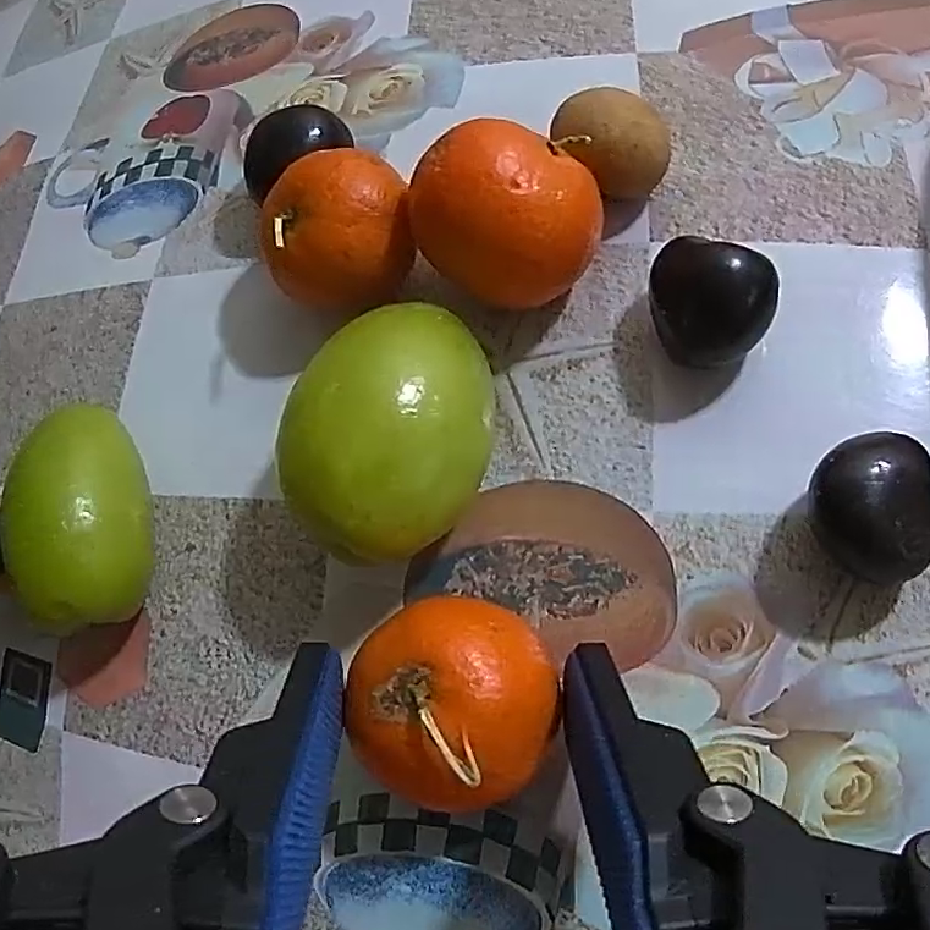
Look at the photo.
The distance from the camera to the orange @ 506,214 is 13.1 cm.
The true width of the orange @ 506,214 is 3.8 cm.
